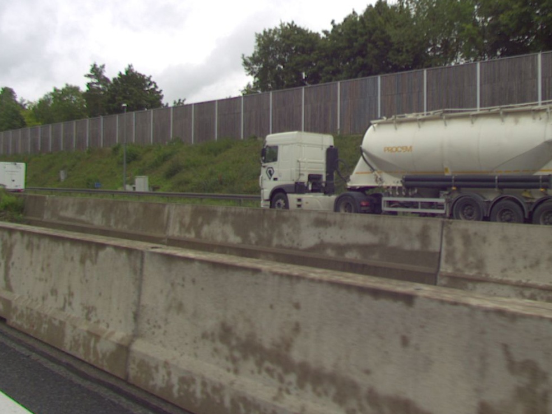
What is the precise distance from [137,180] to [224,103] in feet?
37.2

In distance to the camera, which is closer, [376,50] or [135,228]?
[135,228]

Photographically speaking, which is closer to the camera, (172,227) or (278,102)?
(172,227)

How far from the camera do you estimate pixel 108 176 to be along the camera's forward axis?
2312 inches

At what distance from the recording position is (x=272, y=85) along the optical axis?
59.0 meters

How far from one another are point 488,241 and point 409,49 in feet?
121

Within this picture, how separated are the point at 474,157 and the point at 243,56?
38.8 meters

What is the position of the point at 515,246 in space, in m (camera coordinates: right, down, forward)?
(2.69, 0.44, 6.10)

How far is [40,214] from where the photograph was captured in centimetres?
1569

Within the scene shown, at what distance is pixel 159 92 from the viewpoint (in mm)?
72652

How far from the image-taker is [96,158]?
219 ft

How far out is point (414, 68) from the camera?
41364 mm

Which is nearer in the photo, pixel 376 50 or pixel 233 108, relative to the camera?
pixel 376 50

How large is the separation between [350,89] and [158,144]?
27.7 meters

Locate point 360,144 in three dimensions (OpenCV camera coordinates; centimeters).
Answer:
(350, -251, 2281)

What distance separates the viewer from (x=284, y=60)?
162 ft

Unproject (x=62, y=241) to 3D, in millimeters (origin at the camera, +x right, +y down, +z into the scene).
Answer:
(-4778, 720, 13212)

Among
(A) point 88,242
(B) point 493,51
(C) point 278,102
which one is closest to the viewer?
(A) point 88,242

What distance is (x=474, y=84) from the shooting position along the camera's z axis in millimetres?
34849

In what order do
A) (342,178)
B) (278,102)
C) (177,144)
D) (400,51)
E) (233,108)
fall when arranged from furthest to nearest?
(177,144), (233,108), (278,102), (400,51), (342,178)

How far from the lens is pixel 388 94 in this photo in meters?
39.9

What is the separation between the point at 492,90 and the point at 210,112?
29755mm

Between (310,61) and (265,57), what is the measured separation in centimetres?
549
